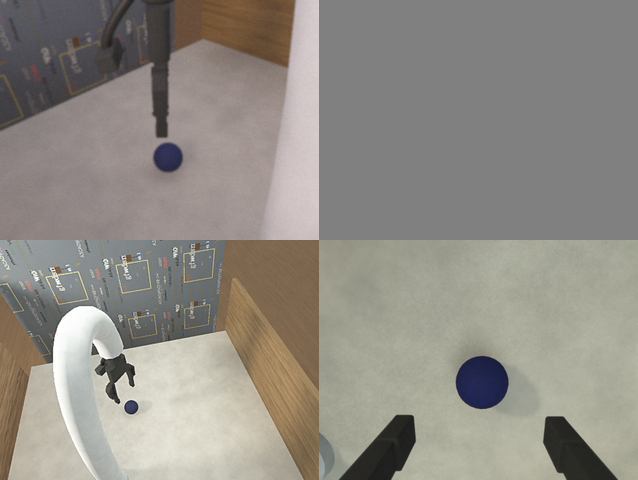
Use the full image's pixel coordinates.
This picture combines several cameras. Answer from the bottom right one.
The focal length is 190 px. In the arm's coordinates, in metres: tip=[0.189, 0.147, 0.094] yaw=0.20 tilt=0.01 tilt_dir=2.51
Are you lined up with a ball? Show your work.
Ball: pixel (482, 382)
Where the gripper would land: (480, 385)
Gap right in the picture ≈ 0.003 m
Gap up in the picture ≈ 0.003 m
Picture right, in the arm's axes = (cos(yaw), sin(yaw)) = (cos(0.20), sin(0.20)) = (0.980, 0.199)
Picture up, in the arm's axes = (-sin(yaw), cos(yaw)) = (-0.199, 0.980)
Move = gap right × picture right + gap up × picture up = 0.003 × (0.980, 0.199) + 0.003 × (-0.199, 0.980) = (0.002, 0.004) m
Target = tip + move = (0.189, 0.147) + (0.002, 0.004) = (0.191, 0.151) m
Distance to move = √(0.002² + 0.004²) = 0.004 m
Lined up (within 0.02 m)? 0.004 < 0.02, so yes
